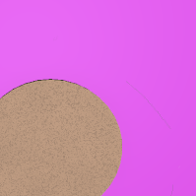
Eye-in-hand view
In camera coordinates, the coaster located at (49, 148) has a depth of 7.0 inches.
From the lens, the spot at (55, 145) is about 7.0 inches away.
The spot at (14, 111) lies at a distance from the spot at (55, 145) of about 1.3 inches.
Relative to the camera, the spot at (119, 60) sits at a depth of 7.2 inches.
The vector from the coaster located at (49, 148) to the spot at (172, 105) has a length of 3.1 inches.
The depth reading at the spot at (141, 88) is 7.4 inches.
